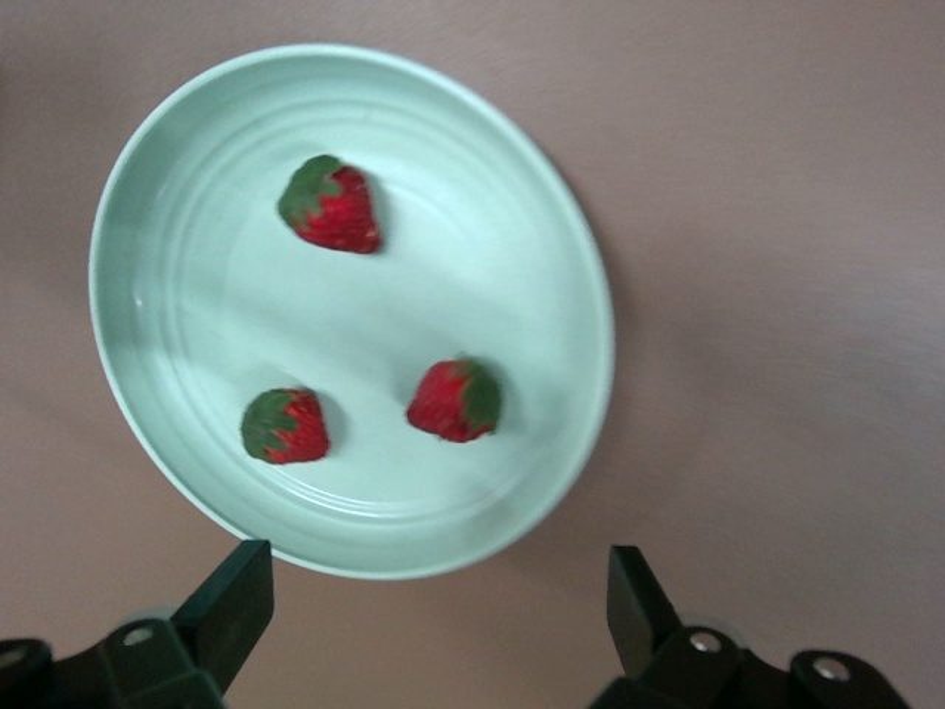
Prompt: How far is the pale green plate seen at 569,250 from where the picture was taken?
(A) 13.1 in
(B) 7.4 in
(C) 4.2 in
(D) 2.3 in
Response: (B)

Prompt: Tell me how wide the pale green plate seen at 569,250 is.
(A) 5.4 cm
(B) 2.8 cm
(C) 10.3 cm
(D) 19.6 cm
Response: (D)

